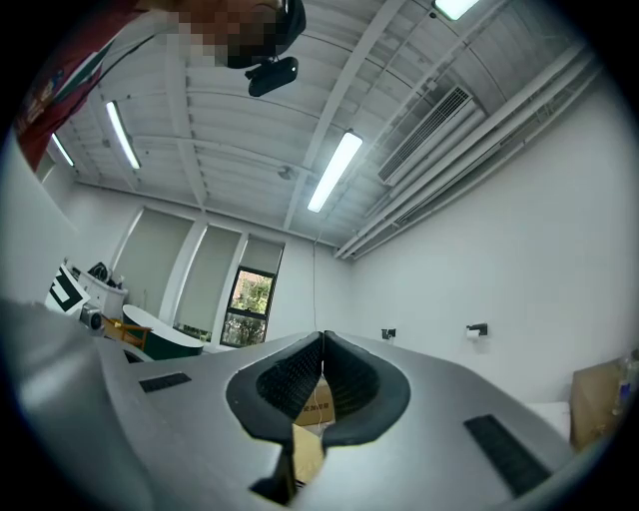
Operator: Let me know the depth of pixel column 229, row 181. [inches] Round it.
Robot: 94 in
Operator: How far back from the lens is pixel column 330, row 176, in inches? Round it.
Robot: 69 in
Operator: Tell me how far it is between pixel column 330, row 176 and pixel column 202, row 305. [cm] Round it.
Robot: 328 cm
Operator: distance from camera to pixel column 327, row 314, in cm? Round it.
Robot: 319 cm
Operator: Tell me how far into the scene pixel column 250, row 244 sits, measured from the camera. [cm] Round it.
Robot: 330 cm
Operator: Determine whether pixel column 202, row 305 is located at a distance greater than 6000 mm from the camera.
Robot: no
